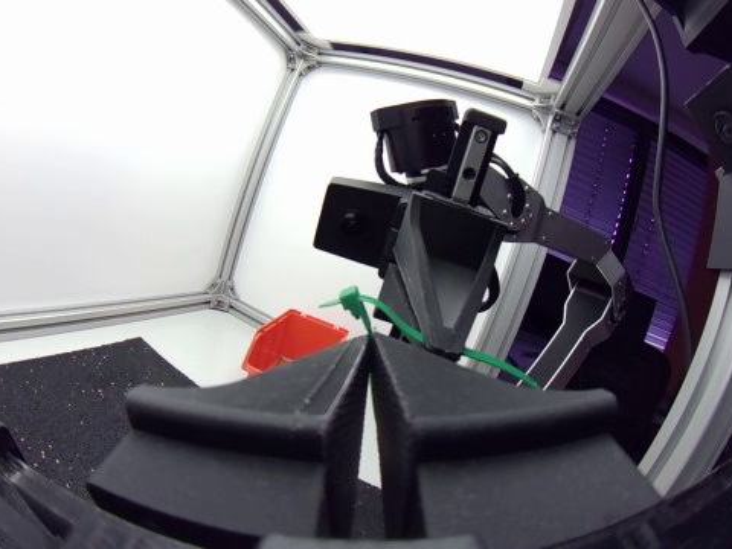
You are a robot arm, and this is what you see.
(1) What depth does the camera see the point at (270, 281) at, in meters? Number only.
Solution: 0.930
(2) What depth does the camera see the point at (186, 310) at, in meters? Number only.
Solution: 0.821
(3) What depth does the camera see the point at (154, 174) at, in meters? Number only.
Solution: 0.618
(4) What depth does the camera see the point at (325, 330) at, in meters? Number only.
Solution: 0.756
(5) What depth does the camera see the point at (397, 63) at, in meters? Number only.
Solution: 0.769
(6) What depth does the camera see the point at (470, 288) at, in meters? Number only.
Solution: 0.137
